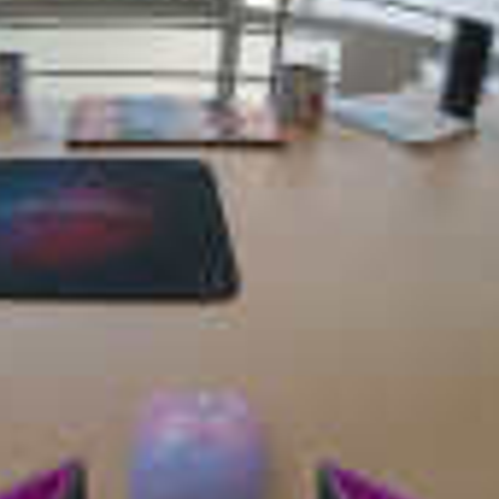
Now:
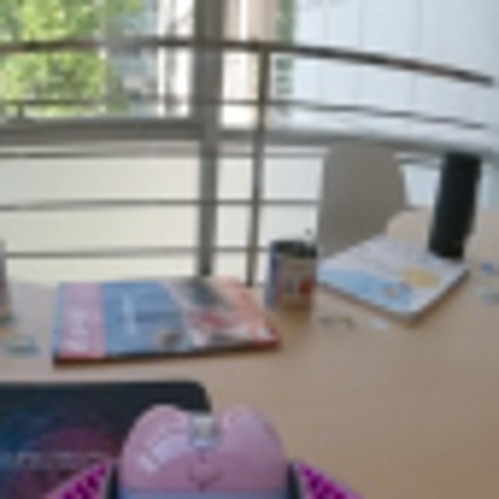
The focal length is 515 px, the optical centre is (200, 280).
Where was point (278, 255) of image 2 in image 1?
[290, 74]
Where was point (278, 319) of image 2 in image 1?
[287, 129]
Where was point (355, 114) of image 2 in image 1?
[378, 6]
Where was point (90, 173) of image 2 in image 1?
[112, 44]
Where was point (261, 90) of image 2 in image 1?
out of view
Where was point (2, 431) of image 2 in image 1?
[9, 189]
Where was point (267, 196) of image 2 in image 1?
hidden
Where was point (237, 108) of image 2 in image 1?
out of view
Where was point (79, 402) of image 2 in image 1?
[87, 170]
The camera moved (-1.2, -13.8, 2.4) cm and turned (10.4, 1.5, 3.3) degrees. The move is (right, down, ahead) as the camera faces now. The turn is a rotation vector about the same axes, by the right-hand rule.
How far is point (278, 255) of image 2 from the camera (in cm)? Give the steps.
In image 1: (290, 74)
Lens distortion: too large to triangulate
Estimated depth ≈ 69.3 cm
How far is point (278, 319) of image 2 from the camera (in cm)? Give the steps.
In image 1: (287, 129)
Lens distortion: too large to triangulate
Estimated depth ≈ 69.3 cm
